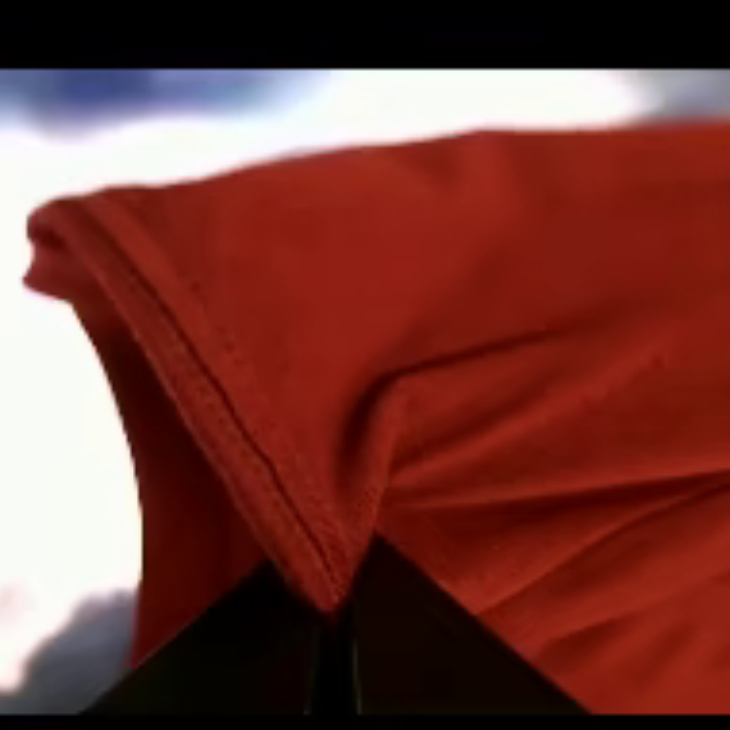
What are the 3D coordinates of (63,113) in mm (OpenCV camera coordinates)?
(-62, -52, 191)

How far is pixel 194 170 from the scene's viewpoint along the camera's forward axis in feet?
0.656

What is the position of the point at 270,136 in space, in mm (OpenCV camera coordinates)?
(-20, -49, 201)

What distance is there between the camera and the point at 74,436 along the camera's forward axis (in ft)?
0.693

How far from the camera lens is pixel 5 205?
0.635ft

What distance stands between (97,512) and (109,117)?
91 mm

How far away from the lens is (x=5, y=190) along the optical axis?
193 mm

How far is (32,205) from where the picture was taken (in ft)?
0.638

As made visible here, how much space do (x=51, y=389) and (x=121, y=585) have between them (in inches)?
2.12

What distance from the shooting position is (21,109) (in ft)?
0.622

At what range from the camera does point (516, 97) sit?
0.692 ft

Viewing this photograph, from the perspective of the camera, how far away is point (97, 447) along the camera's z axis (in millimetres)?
213

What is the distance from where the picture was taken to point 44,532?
0.217 m

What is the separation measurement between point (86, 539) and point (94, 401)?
0.036 metres

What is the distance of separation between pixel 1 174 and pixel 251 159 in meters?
0.052

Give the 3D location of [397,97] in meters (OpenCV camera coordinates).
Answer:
(0.007, -0.058, 0.205)
